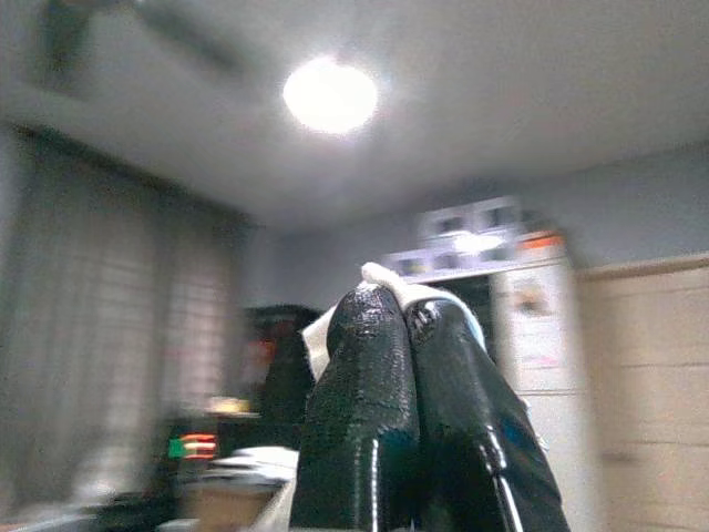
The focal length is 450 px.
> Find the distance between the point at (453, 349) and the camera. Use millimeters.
71 mm.
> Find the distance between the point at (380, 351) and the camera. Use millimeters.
69 mm.
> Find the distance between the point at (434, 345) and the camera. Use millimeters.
73 mm.
